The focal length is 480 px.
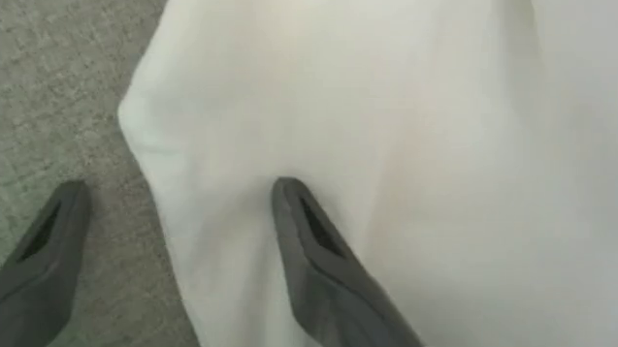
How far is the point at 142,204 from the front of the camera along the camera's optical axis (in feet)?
0.320

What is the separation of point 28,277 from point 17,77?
52mm

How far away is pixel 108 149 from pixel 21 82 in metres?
0.026

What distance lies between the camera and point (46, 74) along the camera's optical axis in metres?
0.098

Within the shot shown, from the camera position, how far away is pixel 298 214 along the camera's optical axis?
94 mm

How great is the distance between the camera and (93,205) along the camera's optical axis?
0.095m

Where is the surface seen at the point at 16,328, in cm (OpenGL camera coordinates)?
(-4.1, -2.3, -6.3)

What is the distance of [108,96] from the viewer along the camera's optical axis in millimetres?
100

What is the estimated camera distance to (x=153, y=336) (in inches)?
3.73

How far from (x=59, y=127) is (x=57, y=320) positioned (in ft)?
0.137

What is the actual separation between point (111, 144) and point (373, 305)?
61 millimetres

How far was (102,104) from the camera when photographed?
10.0 cm

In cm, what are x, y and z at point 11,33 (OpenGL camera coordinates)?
(-6.9, 3.3, -9.9)

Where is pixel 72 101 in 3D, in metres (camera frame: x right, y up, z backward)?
(-0.052, 0.016, -0.098)

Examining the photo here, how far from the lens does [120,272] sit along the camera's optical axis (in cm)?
9.5

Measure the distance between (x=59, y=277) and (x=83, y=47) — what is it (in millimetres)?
55

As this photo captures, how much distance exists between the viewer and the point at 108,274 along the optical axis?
0.094 m
